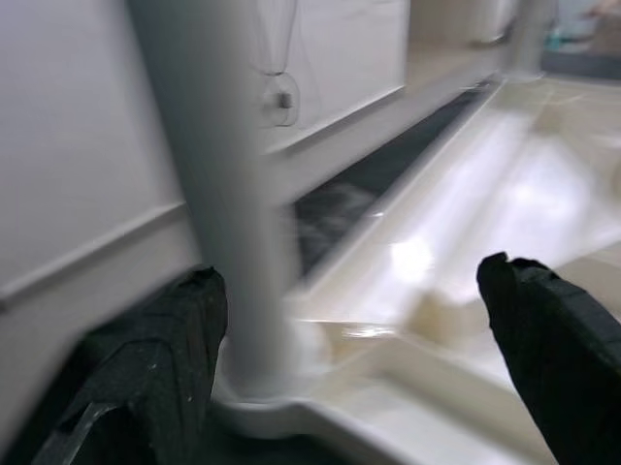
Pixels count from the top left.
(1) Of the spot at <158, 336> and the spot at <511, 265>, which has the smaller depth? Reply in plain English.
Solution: Of the spot at <511, 265> and the spot at <158, 336>, the one nearer the lens is the spot at <158, 336>.
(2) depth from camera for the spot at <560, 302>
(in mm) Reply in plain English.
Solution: The distance between the camera and the spot at <560, 302> comes out to 73mm.
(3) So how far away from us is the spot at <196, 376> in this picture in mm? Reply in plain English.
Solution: In this image, the depth of the spot at <196, 376> is roughly 80mm.
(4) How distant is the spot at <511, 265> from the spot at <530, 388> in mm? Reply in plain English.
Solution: Measured in 3D, the distance from the spot at <530, 388> to the spot at <511, 265> is 26mm.
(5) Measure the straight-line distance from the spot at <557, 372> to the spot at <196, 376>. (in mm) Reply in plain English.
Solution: Measured in 3D, the distance from the spot at <557, 372> to the spot at <196, 376> is 70mm.
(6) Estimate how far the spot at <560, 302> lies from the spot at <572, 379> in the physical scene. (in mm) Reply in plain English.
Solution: A string stretched from the spot at <572, 379> to the spot at <560, 302> would measure 14mm.
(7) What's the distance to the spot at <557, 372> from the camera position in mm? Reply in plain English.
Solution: From where the picture was taken, the spot at <557, 372> is about 71mm away.
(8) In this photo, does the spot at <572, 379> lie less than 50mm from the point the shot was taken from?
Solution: No.
